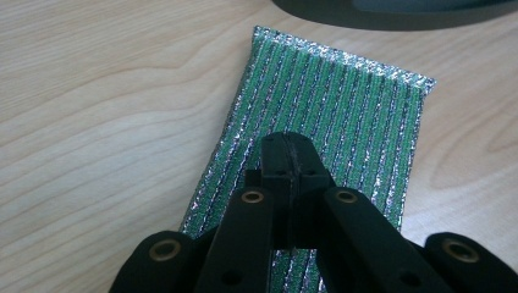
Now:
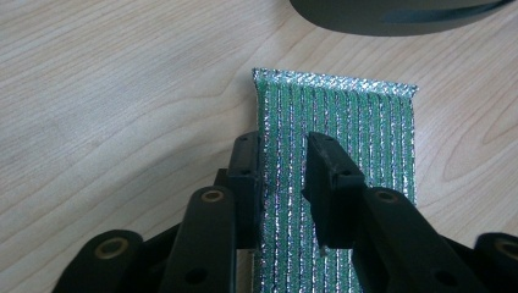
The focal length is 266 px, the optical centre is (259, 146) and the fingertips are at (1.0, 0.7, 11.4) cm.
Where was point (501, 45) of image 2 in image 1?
[510, 49]
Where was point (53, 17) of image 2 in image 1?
out of view
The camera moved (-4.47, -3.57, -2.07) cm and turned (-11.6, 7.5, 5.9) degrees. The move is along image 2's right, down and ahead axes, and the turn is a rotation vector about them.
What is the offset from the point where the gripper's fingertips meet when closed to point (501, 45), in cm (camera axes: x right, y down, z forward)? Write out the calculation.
In image 1: (510, 49)
Lens distortion: small
With the camera's turn undone = (510, 49) rotated by (11.6, -7.5, -5.9) degrees = (459, -27)
Shift in y = -27 − 45 = -72 px
Pixels from centre = -27 − 146 = -173 px
Depth = (focal length × move down − pixels from centre × move ahead) / shift = (266 × (-3.57) − (-173) × (-2.07)) / (-72) = (-949.62 − 358.11) / (-72) = -1307.73 / (-72) = 18.2 cm
Right of the camera ≈ 16.7 cm
Down from the camera ≈ -7.0 cm
From the fingertips = (right, down, depth) − fingertips = (16.7, -7.0, 18.2) − (1.0, 0.7, 11.4) = (15.7, -7.7, 6.8) cm
Would the fingertips close on that exact spot? no
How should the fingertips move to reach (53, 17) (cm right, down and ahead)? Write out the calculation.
In image 1: out of view, so can't triangulate
Depth ≈ 13.6 cm
Right of the camera = (x − centre x) × depth / focal length = (53 − 259) × 13.6 / 266 = -10.5 cm
Down from the camera = (y − centre y) × depth / focal length = (17 − 146) × 13.6 / 266 = -6.6 cm
From the fingertips = (right, down, depth) − fingertips = (-10.5, -6.6, 13.6) − (1.0, 0.7, 11.4) = (-11.5, -7.3, 2.2) cm
Would the fingertips close on that exact spot? no
